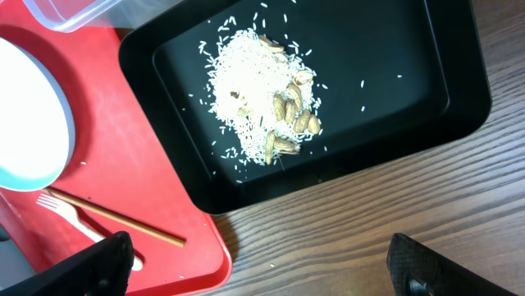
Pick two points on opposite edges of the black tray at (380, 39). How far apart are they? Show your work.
True size ≈ 27.2 cm
Edges: (150, 123), (474, 24)
Apparent size = √((474 - 150)² + (123 - 24)²) = 339 px
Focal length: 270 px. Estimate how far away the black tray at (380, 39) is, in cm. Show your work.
Depth = focal length × true size / apparent size = 270 × 27.2 / 339 = 21.7 cm
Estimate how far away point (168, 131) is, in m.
0.267
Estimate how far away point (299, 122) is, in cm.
25.9
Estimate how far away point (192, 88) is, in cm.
27.3
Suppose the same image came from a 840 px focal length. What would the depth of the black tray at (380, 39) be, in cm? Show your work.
Depth = focal length × true size / apparent size = 840 × 27.2 / 339 = 67.4 cm
